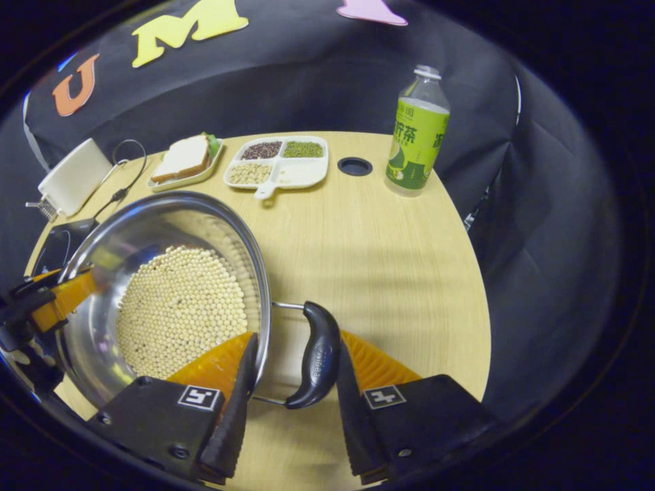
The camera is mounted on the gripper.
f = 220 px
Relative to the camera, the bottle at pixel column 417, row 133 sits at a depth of 19.4 cm.
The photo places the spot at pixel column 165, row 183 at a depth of 29.2 cm.
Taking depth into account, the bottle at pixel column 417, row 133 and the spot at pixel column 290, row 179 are 18.1 cm apart.
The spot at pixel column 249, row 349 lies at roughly 10.7 cm from the camera.
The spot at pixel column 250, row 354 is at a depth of 10.2 cm.
